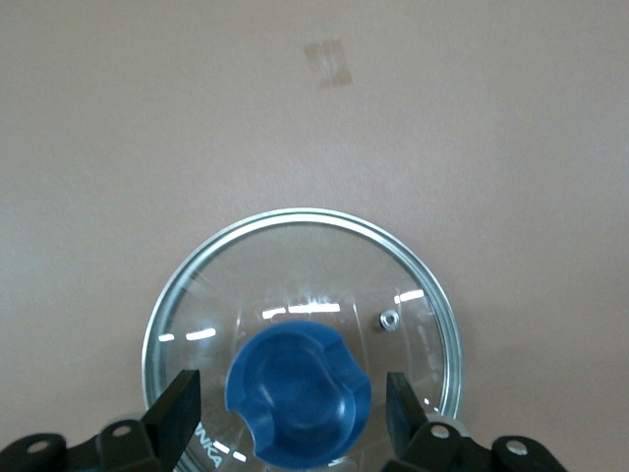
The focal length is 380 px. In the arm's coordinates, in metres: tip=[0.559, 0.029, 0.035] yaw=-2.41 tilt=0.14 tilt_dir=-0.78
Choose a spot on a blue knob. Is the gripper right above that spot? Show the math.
Blue knob: at (300, 392)
Spot straight below the gripper: (293, 384)
Gap right in the picture ≈ 0.003 m
Gap up in the picture ≈ -0.001 m
Picture right, in the arm's axes = (cos(yaw), sin(yaw)) = (cos(-2.41), sin(-2.41)) = (-0.744, -0.668)
Picture up, in the arm's axes = (-sin(yaw), cos(yaw)) = (0.668, -0.744)
Move = gap right * picture right + gap up * picture up = 0.003 * (-0.744, -0.668) + (-0.001) * (0.668, -0.744) = (-0.003, -0.001) m
New position = tip + move = (0.559, 0.029) + (-0.003, -0.001) = (0.556, 0.028) m
Distance to move = sqrt((-0.003)^2 + (-0.001)^2) = 0.003 m
Lined up (within 0.02 m)? 0.003 < 0.02, so yes
